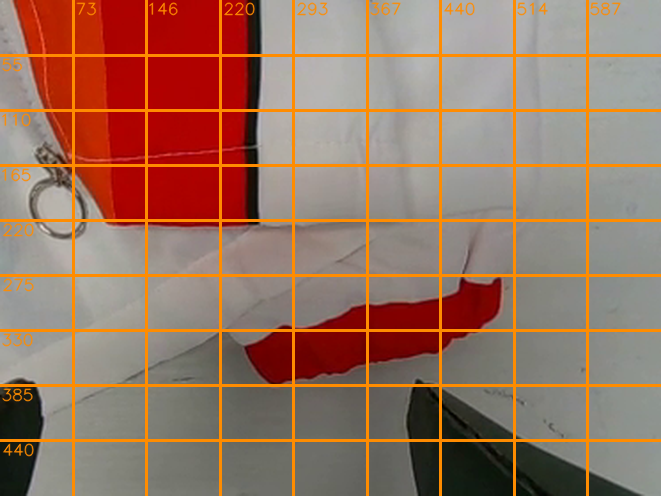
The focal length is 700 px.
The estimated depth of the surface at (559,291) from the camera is 24.4 cm.
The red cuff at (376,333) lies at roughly 21.9 cm from the camera.
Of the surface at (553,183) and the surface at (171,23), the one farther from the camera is the surface at (553,183).
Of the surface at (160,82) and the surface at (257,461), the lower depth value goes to the surface at (160,82).
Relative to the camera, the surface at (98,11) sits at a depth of 17.6 cm.
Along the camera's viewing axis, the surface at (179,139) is 18.2 cm out.
